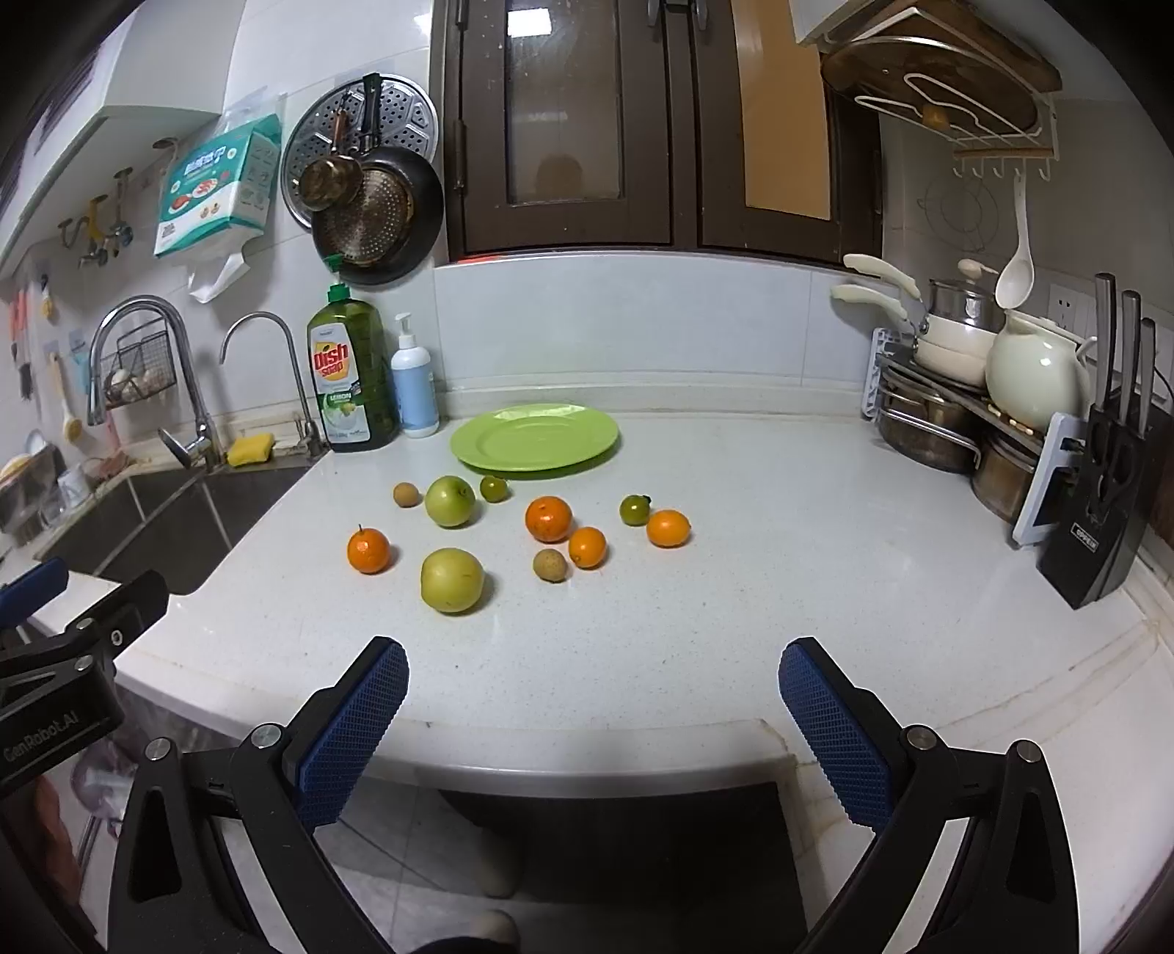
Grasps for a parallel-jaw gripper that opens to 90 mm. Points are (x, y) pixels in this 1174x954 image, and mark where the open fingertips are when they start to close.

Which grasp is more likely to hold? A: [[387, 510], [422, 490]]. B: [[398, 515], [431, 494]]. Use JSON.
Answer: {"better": "A", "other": "slips"}

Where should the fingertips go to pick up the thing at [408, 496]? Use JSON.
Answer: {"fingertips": [[394, 514], [423, 489]]}

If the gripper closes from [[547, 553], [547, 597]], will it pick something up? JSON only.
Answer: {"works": true}

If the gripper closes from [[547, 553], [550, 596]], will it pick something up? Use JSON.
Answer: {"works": true}

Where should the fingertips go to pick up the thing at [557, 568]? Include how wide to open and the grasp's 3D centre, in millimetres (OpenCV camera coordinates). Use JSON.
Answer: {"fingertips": [[526, 576], [573, 575]], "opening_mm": 38, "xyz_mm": [-35, 58, 363]}

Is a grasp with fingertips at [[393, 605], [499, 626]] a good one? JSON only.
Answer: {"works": false, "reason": "slips"}

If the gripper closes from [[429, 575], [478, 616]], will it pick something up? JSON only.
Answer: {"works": true}

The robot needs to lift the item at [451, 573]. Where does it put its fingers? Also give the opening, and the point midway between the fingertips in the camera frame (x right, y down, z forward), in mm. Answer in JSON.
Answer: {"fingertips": [[406, 585], [510, 597]], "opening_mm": 89, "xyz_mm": [-105, 67, 333]}

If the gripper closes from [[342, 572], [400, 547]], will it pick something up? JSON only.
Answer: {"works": true}

